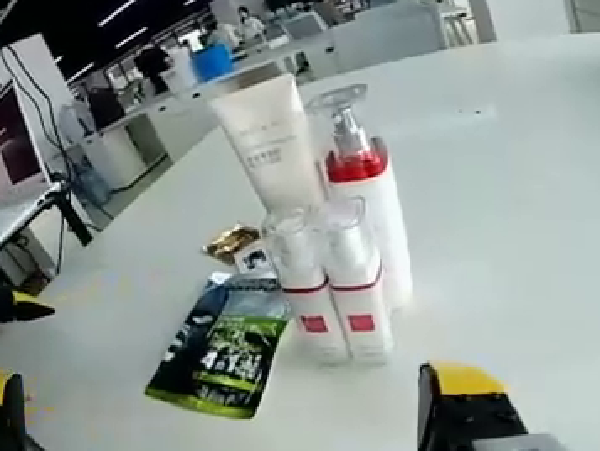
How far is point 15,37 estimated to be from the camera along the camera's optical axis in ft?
9.36

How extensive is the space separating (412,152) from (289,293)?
0.34 m

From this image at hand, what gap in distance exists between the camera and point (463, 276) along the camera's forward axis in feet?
0.88

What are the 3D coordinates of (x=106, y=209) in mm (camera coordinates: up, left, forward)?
(154, 1877, 3088)

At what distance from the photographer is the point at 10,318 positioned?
0.804ft

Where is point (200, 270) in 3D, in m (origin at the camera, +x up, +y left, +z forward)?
(-0.054, 0.116, 0.406)

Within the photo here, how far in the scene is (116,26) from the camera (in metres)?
4.19

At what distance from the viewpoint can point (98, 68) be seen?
4304mm

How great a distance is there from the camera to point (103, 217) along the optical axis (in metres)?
2.92

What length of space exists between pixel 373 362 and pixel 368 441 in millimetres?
57

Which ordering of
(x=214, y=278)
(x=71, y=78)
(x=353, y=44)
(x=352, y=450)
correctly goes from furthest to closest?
1. (x=71, y=78)
2. (x=353, y=44)
3. (x=214, y=278)
4. (x=352, y=450)

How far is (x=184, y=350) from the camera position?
29.2 cm

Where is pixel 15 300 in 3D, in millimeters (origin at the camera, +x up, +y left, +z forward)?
(-77, 267, 254)

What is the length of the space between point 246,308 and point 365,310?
0.15 metres

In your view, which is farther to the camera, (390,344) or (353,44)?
(353,44)

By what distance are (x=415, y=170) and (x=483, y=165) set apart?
8.9 cm

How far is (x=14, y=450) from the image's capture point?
5.3 centimetres

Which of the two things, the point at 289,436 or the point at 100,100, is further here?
the point at 100,100

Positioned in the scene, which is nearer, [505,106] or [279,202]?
[279,202]

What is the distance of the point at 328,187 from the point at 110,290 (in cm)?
36.5

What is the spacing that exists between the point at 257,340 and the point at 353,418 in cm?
10.9

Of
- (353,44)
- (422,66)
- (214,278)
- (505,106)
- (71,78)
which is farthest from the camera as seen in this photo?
(71,78)

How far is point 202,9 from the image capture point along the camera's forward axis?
455.4 cm
